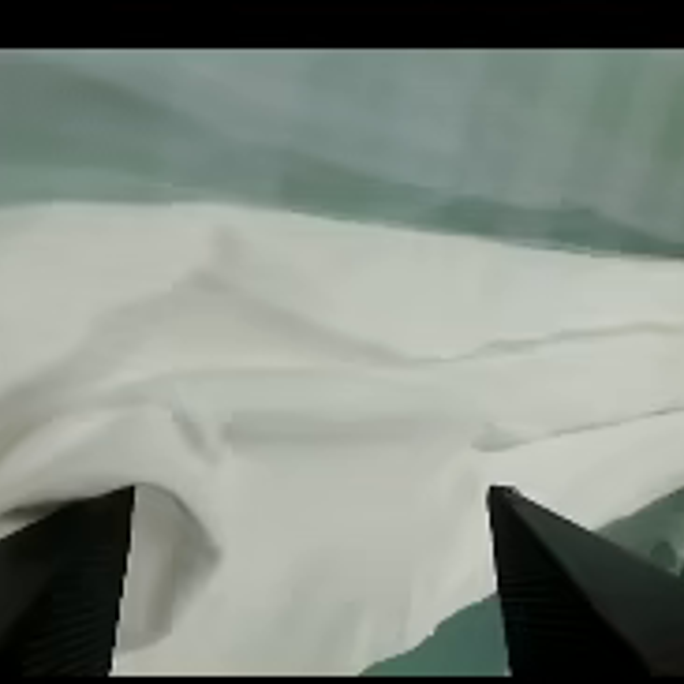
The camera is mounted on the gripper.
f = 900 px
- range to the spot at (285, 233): 23.4 cm
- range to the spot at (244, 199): 22.0 cm
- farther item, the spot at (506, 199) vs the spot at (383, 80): the spot at (506, 199)
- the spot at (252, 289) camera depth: 23.1 cm
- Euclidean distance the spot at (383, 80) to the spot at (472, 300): 10.1 cm
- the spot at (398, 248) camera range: 27.6 cm
